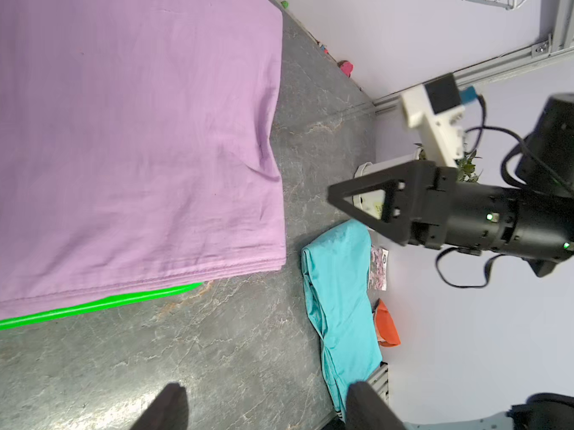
How far away from the fingertips is the lilac cloth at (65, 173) in centimeters? Answer in a sentence.
Answer: Right now, the lilac cloth is 15.7 centimetres from the gripper tips.
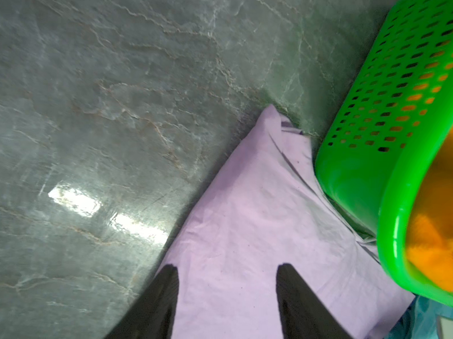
How far away from the fingertips is the lilac cloth at (263, 220) in centimeters? Answer in a sentence.
Answer: Right now, the lilac cloth at (263, 220) is 8.8 centimetres from the gripper tips.
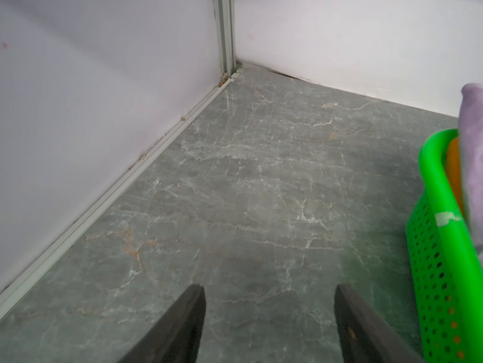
How far away from the fingertips is the basket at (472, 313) in centimeters? Answer in a sentence.
Answer: Right now, the basket is 10.3 centimetres from the gripper tips.
